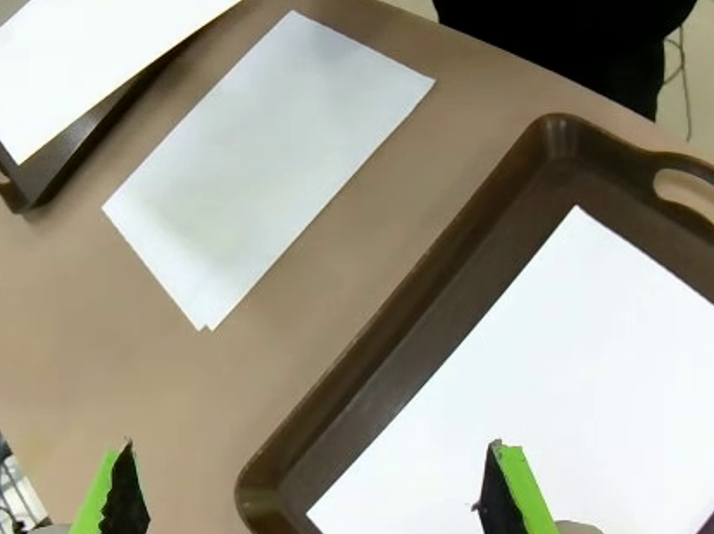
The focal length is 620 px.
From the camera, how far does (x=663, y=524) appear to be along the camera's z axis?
0.34 metres

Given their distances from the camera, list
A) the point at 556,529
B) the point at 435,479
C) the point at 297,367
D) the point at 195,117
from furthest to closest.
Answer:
the point at 195,117 → the point at 297,367 → the point at 435,479 → the point at 556,529

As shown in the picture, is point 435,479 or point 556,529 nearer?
point 556,529

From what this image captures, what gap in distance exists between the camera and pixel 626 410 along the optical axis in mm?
378

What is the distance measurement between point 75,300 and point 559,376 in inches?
18.29

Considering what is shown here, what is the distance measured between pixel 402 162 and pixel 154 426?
1.010 feet

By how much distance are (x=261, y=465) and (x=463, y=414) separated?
14.8 centimetres

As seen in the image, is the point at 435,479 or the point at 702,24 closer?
the point at 435,479

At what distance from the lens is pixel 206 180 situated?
0.59 meters

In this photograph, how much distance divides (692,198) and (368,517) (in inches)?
12.87

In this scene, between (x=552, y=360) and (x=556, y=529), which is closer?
(x=556, y=529)

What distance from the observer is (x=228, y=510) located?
1.466 feet

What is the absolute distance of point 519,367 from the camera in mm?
415

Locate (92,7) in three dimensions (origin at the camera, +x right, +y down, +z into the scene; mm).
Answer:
(-198, -199, 415)

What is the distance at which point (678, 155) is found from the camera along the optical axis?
15.94 inches

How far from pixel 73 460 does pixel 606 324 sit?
1.529 feet

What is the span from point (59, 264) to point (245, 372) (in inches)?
11.00

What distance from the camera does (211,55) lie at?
66.1cm

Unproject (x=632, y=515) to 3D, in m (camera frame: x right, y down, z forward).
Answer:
(0.178, 0.157, 0.350)

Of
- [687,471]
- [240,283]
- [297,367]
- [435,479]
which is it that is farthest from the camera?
[240,283]

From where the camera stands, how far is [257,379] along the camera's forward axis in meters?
0.48

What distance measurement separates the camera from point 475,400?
41.6cm

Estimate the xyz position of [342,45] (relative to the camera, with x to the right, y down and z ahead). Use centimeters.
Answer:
(-1.2, -22.2, 59.8)
